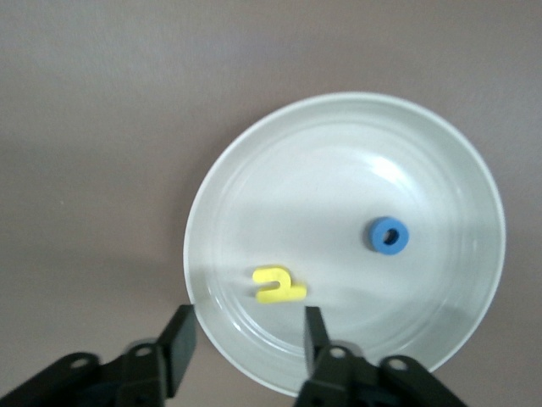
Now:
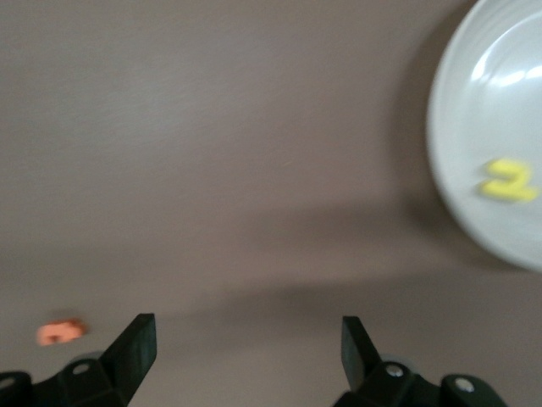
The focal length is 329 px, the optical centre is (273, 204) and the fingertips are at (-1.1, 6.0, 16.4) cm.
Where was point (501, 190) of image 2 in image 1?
[274, 295]
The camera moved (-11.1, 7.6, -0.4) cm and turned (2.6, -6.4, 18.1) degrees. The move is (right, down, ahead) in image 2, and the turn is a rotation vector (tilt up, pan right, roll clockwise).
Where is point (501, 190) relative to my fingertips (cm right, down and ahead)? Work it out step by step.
In image 1: (274, 295)
Lens distortion: small
Without the rotation = (274, 295) rotated by (-2.6, 6.4, -18.1) degrees = (342, 301)
Parallax in x = 342 - 501 = -159 px
Pixels from centre = 342 - 273 = 69 px
Depth = (focal length · move right - pixels from centre · move ahead) / parallax = (329 · (-11.1) - 69 · (-0.4)) / (-159) = (-3651.9 - (-27.6)) / (-159) = -3624.3 / (-159) = 22.8 cm
Right of the camera ≈ 16.1 cm
Down from the camera ≈ -1.0 cm
From the fingertips = (right, down, depth) - fingertips = (16.1, -1.0, 22.8) - (-1.1, 6.0, 16.4) = (17.2, -7.0, 6.4) cm
Would closing now pinch that exact spot? no
